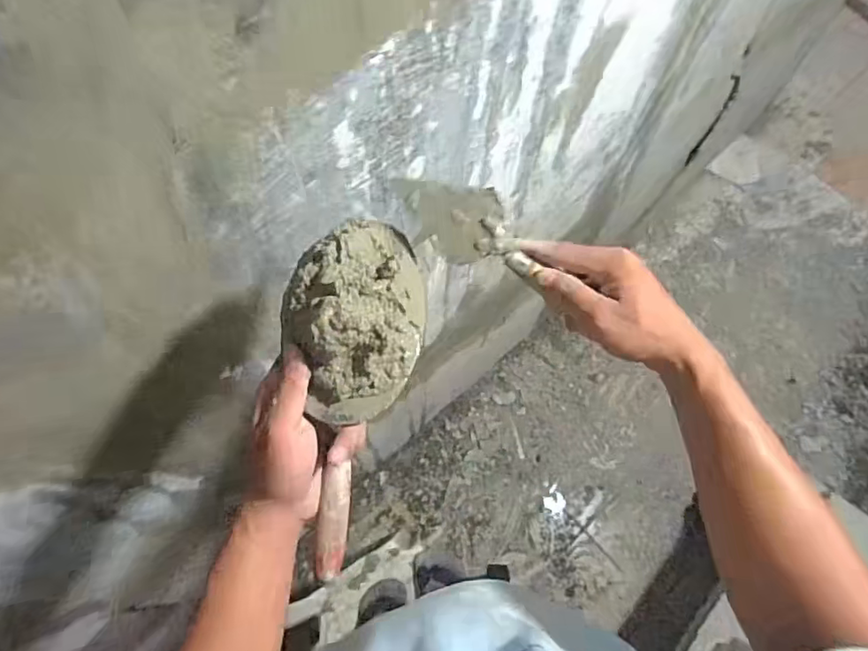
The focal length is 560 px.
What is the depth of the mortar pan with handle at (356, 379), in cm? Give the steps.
Edges: (338, 226), (338, 572)
Actual span ≈ 26.4 cm
Span in pixels = 572 − 226 = 346 px
Distance = focal length × actual span ÷ span in pixels = 560 × 26.4 ÷ 346 = 42.7 cm
